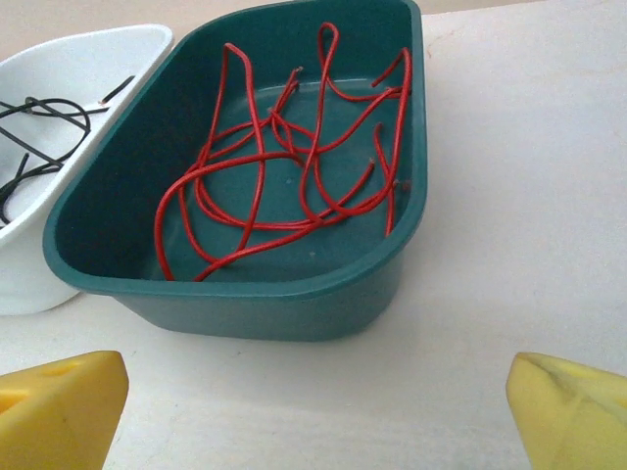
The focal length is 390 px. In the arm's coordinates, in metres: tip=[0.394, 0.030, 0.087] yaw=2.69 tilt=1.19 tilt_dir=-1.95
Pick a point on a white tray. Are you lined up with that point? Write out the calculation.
White tray: at (59, 69)
Going straight down, the gripper lands at: (349, 443)
Offset right in the picture ≈ -0.236 m
Offset up in the picture ≈ 0.296 m
Picture right, in the arm's axes = (cos(yaw), sin(yaw)) = (cos(2.69), sin(2.69)) = (-0.900, 0.436)
Picture up, in the arm's axes = (-sin(yaw), cos(yaw)) = (-0.436, -0.900)
Move = offset right * picture right + offset up * picture up = -0.236 * (-0.900, 0.436) + 0.296 * (-0.436, -0.900) = (0.083, -0.369) m
Target = tip + move = (0.394, 0.030) + (0.083, -0.369) = (0.477, -0.339) m
Length of the move = sqrt(0.083^2 + (-0.369)^2) = 0.378 m
Lined up (within 0.02 m)? 0.378 >= 0.02, so no
